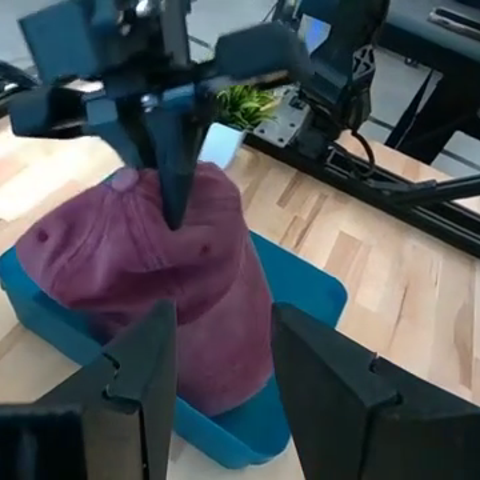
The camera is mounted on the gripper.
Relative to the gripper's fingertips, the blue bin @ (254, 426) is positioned four centimetres to the right, twenty centimetres down and eighteen centimetres forward.
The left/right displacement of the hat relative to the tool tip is six centimetres to the left.
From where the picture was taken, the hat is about twenty-seven centimetres away.
